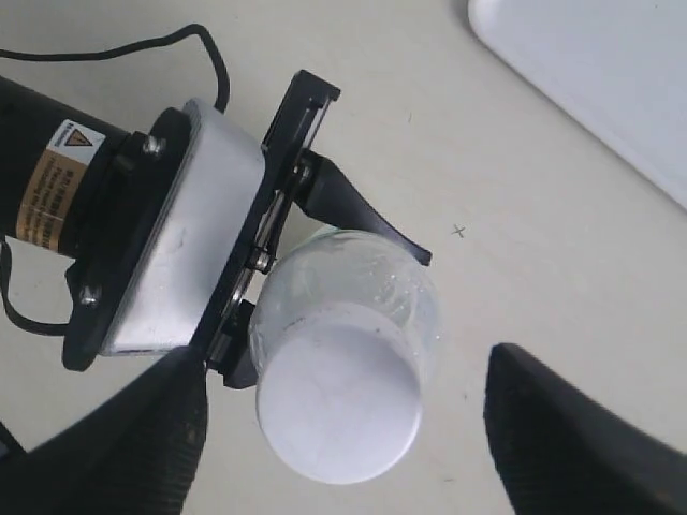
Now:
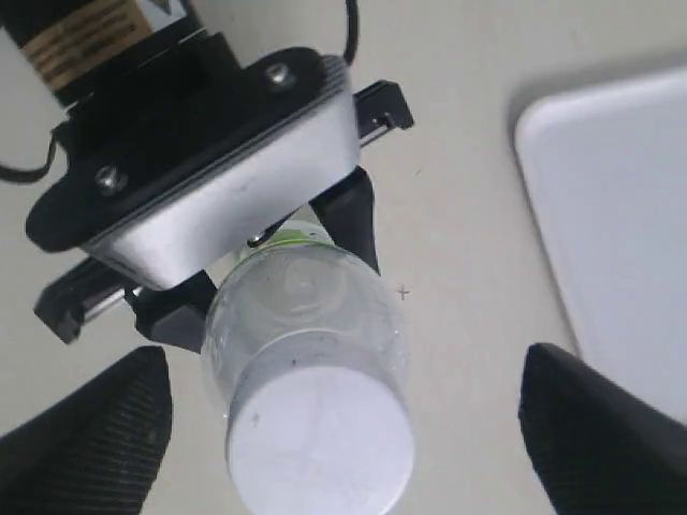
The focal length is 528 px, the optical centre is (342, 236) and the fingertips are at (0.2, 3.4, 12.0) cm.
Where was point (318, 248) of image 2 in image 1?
[317, 241]
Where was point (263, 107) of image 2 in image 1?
[158, 176]
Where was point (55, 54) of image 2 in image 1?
[36, 225]
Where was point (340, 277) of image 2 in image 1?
[338, 256]
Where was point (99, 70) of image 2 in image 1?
[69, 215]
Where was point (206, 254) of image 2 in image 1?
[192, 307]
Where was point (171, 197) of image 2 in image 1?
[133, 284]
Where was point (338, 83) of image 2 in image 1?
[198, 121]
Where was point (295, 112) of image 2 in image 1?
[180, 164]
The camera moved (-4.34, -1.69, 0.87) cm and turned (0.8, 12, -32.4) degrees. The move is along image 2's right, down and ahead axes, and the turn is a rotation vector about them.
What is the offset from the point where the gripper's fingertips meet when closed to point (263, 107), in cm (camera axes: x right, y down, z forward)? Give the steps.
Same point in image 1: (158, 176)
Lens distortion: small
Corrected for the turn = (158, 176) rotated by (-0.8, -12, 32.4) degrees = (96, 49)
Shift in x = 96 − 263 = -167 px
Pixels from centre = 96 − 342 = -246 px
Depth = (focal length × move right − pixels from centre × move ahead) ÷ shift = (528 × (-4.34) − (-246) × 0.87) ÷ (-167) = (-2291.52 − (-214.02)) ÷ (-167) = -2077.5 ÷ (-167) = 12.4 cm
Right of the camera = (x − centre x) × depth ÷ focal length = (263 − 342) × 12.4 ÷ 528 = -1.9 cm
Down from the camera = (y − centre y) × depth ÷ focal length = (107 − 236) × 12.4 ÷ 528 = -3.0 cm
Offset = (right, down, depth) − fingertips = (-1.9, -3.0, 12.4) − (0.2, 3.4, 12.0) = (-2.1, -6.4, 0.4) cm
Between the fingers? no
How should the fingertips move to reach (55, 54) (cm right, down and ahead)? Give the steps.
Same point in image 1: (36, 225)
Lens distortion: small
Corrected for the turn = (36, 225) rotated by (-0.8, -12, 32.4) degrees = (-64, 10)
Shift in x = -64 − 55 = -119 px
Pixels from centre = -64 − 342 = -406 px
Depth = (focal length × move right − pixels from centre × move ahead) ÷ shift = (528 × (-4.34) − (-406) × 0.87) ÷ (-119) = (-2291.52 − (-353.22)) ÷ (-119) = -1938.3 ÷ (-119) = 16.3 cm
Right of the camera = (x − centre x) × depth ÷ focal length = (55 − 342) × 16.3 ÷ 528 = -8.9 cm
Down from the camera = (y − centre y) × depth ÷ focal length = (54 − 236) × 16.3 ÷ 528 = -5.6 cm
Offset = (right, down, depth) − fingertips = (-8.9, -5.6, 16.3) − (0.2, 3.4, 12.0) = (-9.1, -9.0, 4.3) cm
Between the fingers? no
